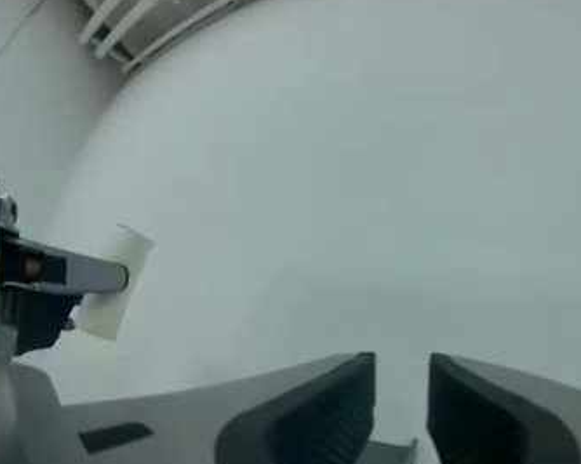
How far is the spot at (434, 235) from the spot at (578, 105)? (in cm) Number only. 24.5
Looking from the camera, how much further away is the spot at (270, 155) than the spot at (434, 235)? (in cm) Number only. 19.2
If I'm looking through this camera, how far away is the spot at (207, 164)? (in cm) Number only. 51.4
How far is the spot at (479, 87) from where the picture was taken? (in cm) Number only. 24.4
The spot at (213, 59) from the spot at (270, 155), distance? (in cm) Number only. 71.2
What's the depth of the spot at (237, 134) in this frame? (in cm) Number only. 49.9
Along the viewing direction, how far away is the spot at (578, 105)? (in cm) Number only. 15.6
What's the camera's distance to the spot at (213, 59)? (in cm) Number only. 87.0
